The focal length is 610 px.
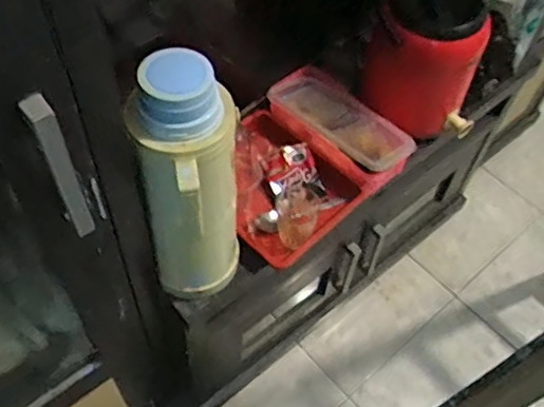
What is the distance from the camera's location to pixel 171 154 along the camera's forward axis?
64.2 centimetres

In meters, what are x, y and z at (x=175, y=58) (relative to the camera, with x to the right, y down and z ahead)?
(-0.101, -0.153, 0.635)

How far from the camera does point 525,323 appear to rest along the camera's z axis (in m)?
1.601

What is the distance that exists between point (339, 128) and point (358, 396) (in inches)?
29.89

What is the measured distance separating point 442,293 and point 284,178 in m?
0.820

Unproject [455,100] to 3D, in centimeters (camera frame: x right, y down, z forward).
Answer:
(32.6, -18.3, 108.7)

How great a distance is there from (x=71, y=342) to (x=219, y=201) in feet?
1.088

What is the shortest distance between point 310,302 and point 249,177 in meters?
0.538

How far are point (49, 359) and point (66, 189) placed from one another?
43.4 centimetres

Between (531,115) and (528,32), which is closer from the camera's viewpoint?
(528,32)

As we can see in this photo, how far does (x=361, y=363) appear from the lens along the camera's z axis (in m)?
1.531

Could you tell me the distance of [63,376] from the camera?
911 mm

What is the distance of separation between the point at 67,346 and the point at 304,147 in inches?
19.45

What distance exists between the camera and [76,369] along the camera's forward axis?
921 millimetres

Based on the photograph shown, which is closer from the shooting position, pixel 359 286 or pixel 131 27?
pixel 131 27

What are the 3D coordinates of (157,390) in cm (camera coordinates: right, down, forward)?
(-23.5, 38.7, 124.3)

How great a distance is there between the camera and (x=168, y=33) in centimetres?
125.1

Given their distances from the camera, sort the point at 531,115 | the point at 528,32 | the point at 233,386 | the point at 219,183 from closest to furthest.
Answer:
the point at 219,183 → the point at 528,32 → the point at 233,386 → the point at 531,115

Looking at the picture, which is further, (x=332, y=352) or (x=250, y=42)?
(x=332, y=352)

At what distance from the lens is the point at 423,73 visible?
3.438 ft

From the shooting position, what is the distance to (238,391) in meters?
1.444

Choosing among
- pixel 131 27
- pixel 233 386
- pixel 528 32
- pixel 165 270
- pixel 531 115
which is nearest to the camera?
pixel 165 270

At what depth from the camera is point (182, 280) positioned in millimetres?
879
